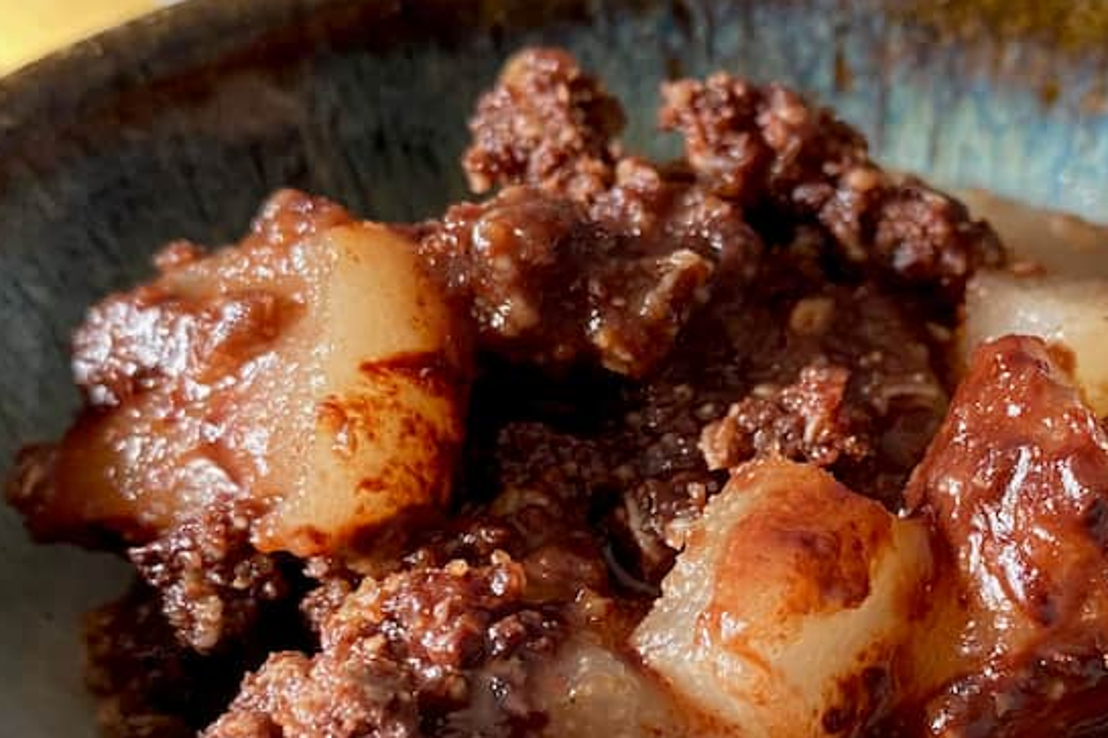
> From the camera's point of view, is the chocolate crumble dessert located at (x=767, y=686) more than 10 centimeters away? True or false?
true
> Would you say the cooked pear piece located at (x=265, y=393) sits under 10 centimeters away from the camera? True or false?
false
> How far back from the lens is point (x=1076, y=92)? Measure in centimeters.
Estimated at 22.7 centimeters.
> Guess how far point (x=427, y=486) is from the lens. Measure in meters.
Depth: 0.193 meters.
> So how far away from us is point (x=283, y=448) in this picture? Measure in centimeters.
Estimated at 19.4 centimeters.
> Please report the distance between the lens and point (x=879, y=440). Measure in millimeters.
Depth: 199 millimeters.
